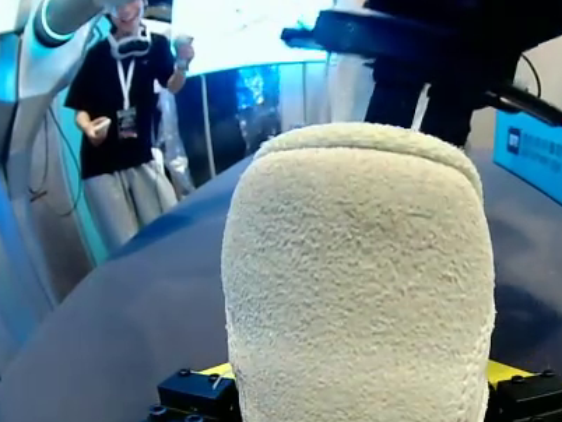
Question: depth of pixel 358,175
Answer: 2.2 inches

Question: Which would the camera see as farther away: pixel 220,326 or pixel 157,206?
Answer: pixel 157,206

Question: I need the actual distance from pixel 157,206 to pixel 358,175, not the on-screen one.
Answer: 51.4 inches

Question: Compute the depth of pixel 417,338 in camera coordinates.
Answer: 1.9 inches

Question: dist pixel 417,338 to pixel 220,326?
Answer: 6.8 inches

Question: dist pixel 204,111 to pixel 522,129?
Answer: 68.4 inches

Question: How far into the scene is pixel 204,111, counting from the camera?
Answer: 70.3 inches

